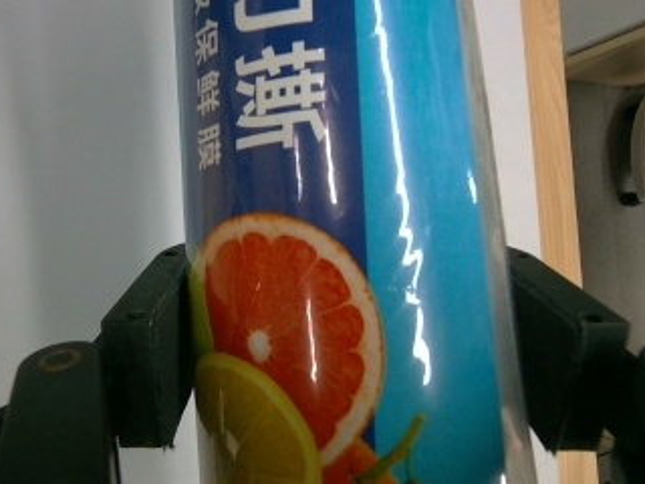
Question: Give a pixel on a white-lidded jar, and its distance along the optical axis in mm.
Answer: I don't see a white-lidded jar.

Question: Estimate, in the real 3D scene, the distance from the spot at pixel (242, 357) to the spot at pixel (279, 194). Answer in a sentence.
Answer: A string stretched from the spot at pixel (242, 357) to the spot at pixel (279, 194) would measure 28 millimetres.

